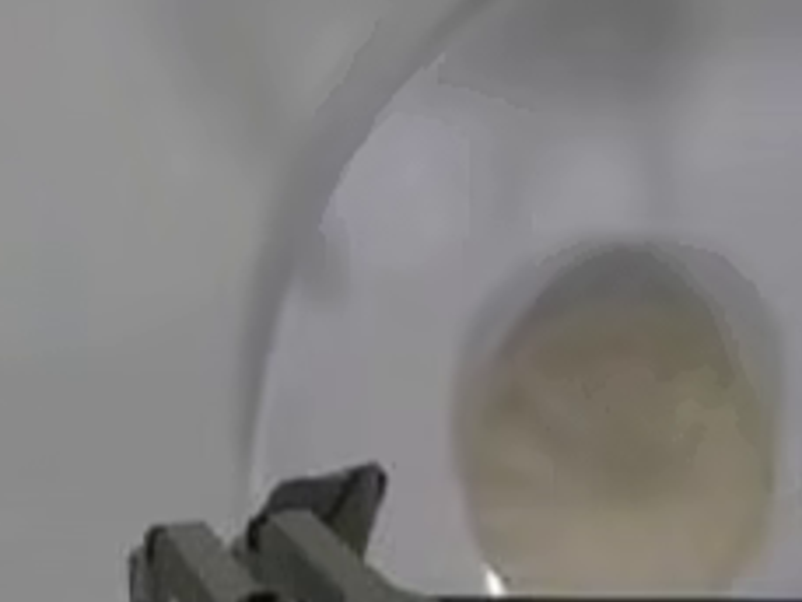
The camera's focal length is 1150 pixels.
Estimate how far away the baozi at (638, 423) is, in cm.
31.1
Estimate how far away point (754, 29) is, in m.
0.307
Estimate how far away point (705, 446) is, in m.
0.309
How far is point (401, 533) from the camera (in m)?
0.299
